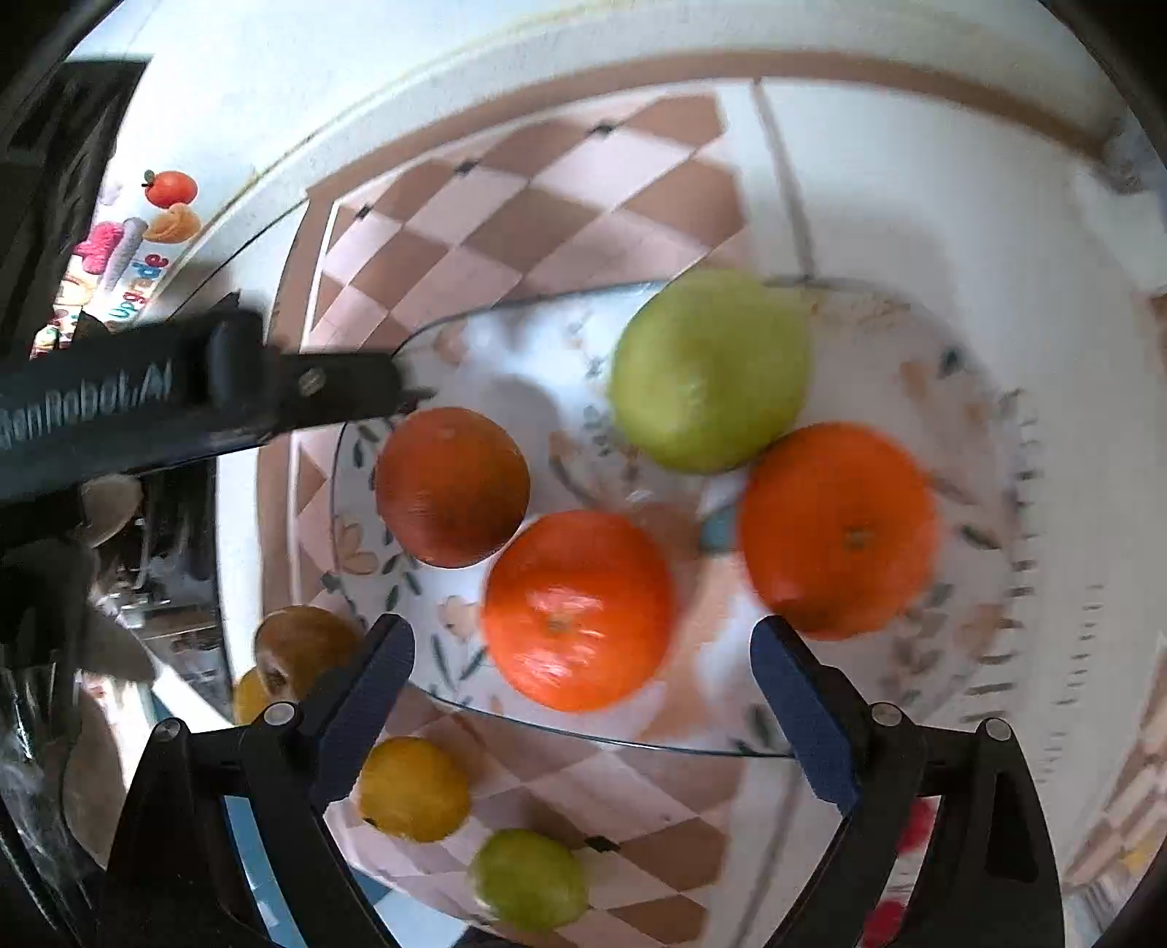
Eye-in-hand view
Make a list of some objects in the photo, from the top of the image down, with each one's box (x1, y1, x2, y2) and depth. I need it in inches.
- green lime: [610, 270, 812, 473]; 4.1 in
- white floral plate: [332, 284, 1020, 754]; 6.9 in
- reddish-orange round fruit: [375, 408, 530, 568]; 5.2 in
- reddish-orange round fruit: [738, 422, 940, 639]; 3.8 in
- reddish-orange round fruit: [481, 510, 677, 712]; 4.7 in
- yellow lemon: [233, 668, 272, 724]; 7.6 in
- yellow lemon: [357, 737, 470, 843]; 6.4 in

